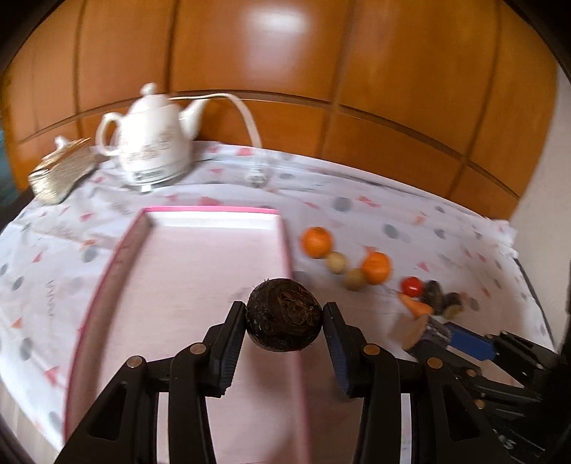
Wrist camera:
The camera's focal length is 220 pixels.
From this vantage point, how far off is the surface at (189,319)? (in cm)
Answer: 18.2 cm
Can you tell me whether the surface at (139,95) or the surface at (109,314) is closer to the camera?
Answer: The surface at (109,314)
At what distance from the camera does the surface at (294,211) appear? (in cm)
Answer: 31.9 cm
Where along the depth axis is the surface at (373,207), counting from the camera? (in cm)
Answer: 35.4 cm
Can you tell how far the surface at (404,308) is from the camera? (in cm)
Answer: 23.4 cm
I want to know how far the surface at (125,316) is from the camera. (in cm)
Answer: 16.7 cm
